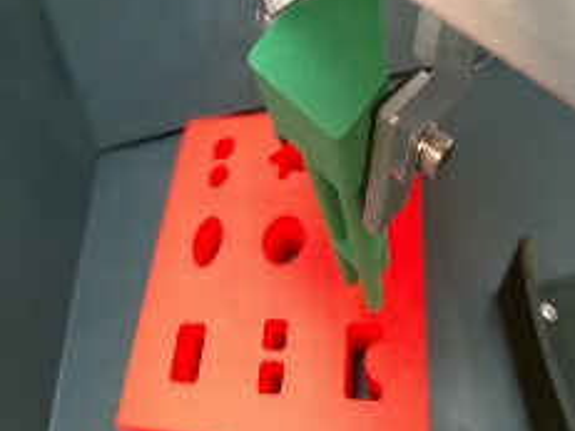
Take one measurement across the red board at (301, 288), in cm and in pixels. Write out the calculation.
Actual size ≈ 22.8 cm
Edges: (153, 270), (425, 304)
Size in pixels = √((425 - 153)² + (304 - 270)²) = 274 px
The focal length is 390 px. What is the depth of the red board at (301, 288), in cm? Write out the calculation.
Distance from the camera = focal length × actual size / size in pixels = 390 × 22.8 / 274 = 32.5 cm
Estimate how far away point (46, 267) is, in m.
0.38
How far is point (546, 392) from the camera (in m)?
0.26
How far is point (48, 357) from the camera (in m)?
0.37
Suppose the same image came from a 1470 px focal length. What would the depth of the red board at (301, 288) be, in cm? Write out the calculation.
Distance from the camera = focal length × actual size / size in pixels = 1470 × 22.8 / 274 = 122.3 cm
